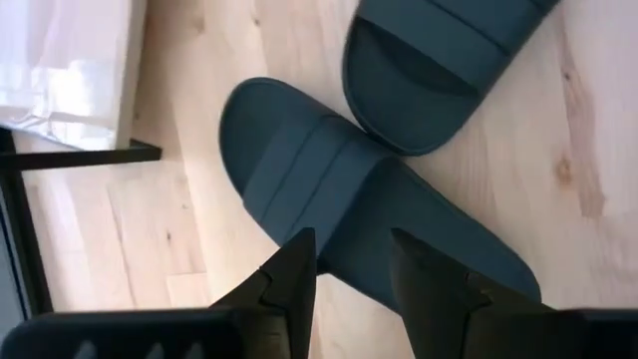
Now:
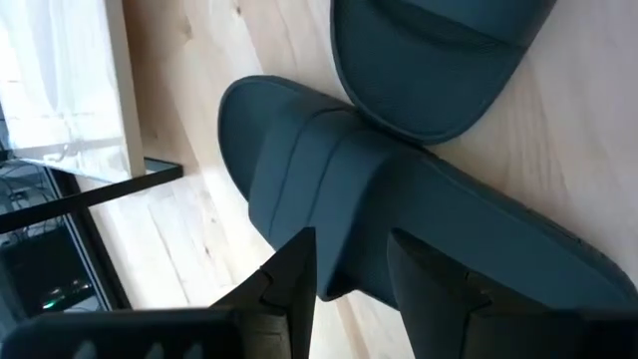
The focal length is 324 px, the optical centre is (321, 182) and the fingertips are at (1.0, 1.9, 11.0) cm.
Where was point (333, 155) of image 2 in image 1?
[338, 155]
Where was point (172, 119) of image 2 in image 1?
[162, 101]
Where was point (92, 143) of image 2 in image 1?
[72, 107]
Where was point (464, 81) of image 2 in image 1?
[439, 113]
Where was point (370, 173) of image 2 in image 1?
[365, 174]
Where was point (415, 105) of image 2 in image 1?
[402, 124]
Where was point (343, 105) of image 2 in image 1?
[339, 115]
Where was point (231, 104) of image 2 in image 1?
[241, 99]
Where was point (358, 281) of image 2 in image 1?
[333, 267]
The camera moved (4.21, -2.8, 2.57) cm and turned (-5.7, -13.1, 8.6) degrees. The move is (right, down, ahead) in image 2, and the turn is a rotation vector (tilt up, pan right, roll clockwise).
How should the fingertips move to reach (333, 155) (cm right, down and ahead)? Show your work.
Match in image 1: (338, 155)
Lens distortion: small
Corrected for the turn = (338, 155) rotated by (5.7, 13.1, -8.6) degrees = (408, 112)
Parallax in x = 408 − 333 = 75 px
Pixels from centre = 408 − 321 = 87 px
Depth = (focal length × move right − pixels from centre × move ahead) ÷ parallax = (324 × 4.21 − 87 × 2.57) ÷ 75 = (1364.04 − 223.59) ÷ 75 = 1140.45 ÷ 75 = 15.2 cm
Right of the camera = (x − centre x) × depth ÷ focal length = (333 − 321) × 15.2 ÷ 324 = 0.6 cm
Down from the camera = (y − centre y) × depth ÷ focal length = (155 − 182) × 15.2 ÷ 324 = -1.3 cm
From the fingertips = (right, down, depth) − fingertips = (0.6, -1.3, 15.2) − (1.0, 1.9, 11.0) = (-0.4, -3.2, 4.2) cm
If I closed now, would that point be between the fingertips? no
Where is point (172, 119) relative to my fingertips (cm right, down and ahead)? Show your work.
Match in image 1: (162, 101)
Lens distortion: small
Corrected for the turn = (162, 101) rotated by (5.7, 13.1, -8.6) degrees = (231, 92)
Parallax in x = 231 − 172 = 59 px
Pixels from centre = 231 − 321 = -90 px
Depth = (focal length × move right − pixels from centre × move ahead) ÷ parallax = (324 × 4.21 − (-90) × 2.57) ÷ 59 = (1364.04 − (-231.3)) ÷ 59 = 1595.34 ÷ 59 = 27.0 cm
Right of the camera = (x − centre x) × depth ÷ focal length = (172 − 321) × 27.0 ÷ 324 = -12.4 cm
Down from the camera = (y − centre y) × depth ÷ focal length = (119 − 182) × 27.0 ÷ 324 = -5.2 cm
From the fingertips = (right, down, depth) − fingertips = (-12.4, -5.2, 27.0) − (1.0, 1.9, 11.0) = (-13.4, -7.1, 16.0) cm
If I closed now, would that point be between the fingertips? no
